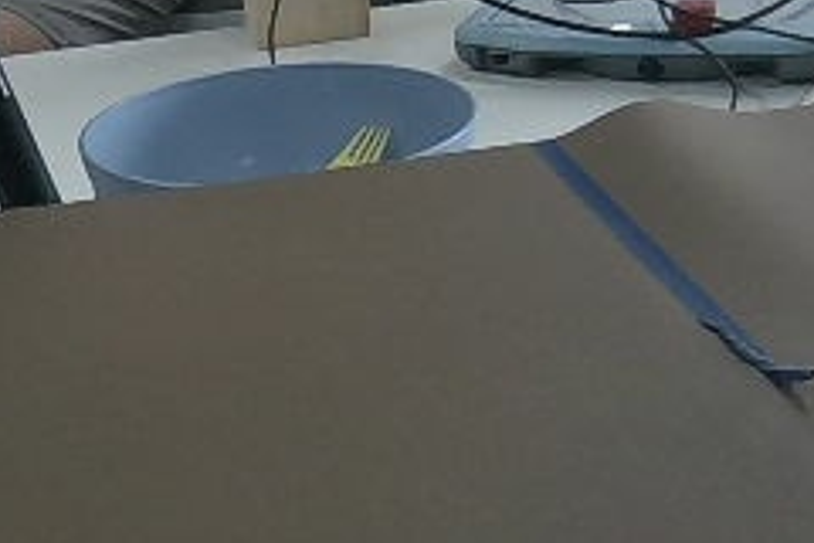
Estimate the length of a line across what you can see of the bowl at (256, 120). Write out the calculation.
Actual span ≈ 19.7 cm
Edge pixels: (79, 147), (469, 93)
Apparent span = √((469 - 79)² + (147 - 93)²) = 394 px
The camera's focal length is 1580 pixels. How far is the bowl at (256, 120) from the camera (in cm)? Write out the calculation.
Distance = focal length · actual span / apparent span = 1580 · 19.7 / 394 = 79.0 cm
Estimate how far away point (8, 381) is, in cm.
52.6
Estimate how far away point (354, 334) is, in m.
0.529
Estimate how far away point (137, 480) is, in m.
0.458
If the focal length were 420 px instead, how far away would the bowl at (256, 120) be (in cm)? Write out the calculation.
Distance = focal length · actual span / apparent span = 420 · 19.7 / 394 = 21.0 cm
